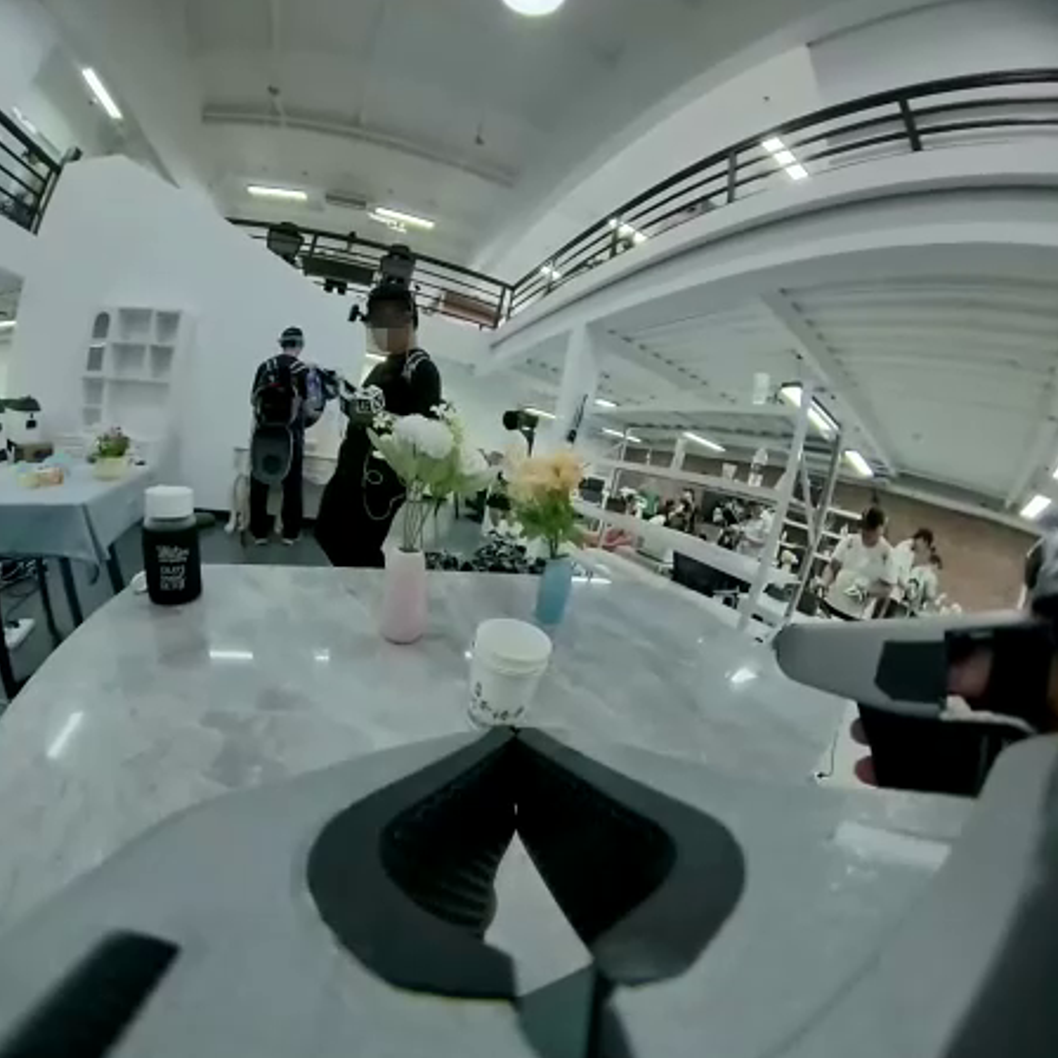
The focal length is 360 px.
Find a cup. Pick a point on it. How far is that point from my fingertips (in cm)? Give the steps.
Where the fingertips would meet: pixel (540, 717), depth: about 11.0 cm
Cup: pixel (508, 669), depth: about 30.0 cm
Forward = object depth - fingertip depth = 30.0 - 11.0 = 19.0 cm
Right of the fingertips: about -1.4 cm
Down from the fingertips: about 4.7 cm
Total distance = sqrt(forward^2 + right^2 + down^2) = sqrt(19.0^2 + (-1.4)^2 + 4.7^2) = 19.6 cm
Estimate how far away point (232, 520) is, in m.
2.605
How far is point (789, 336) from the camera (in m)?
2.034
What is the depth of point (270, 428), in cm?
228.8
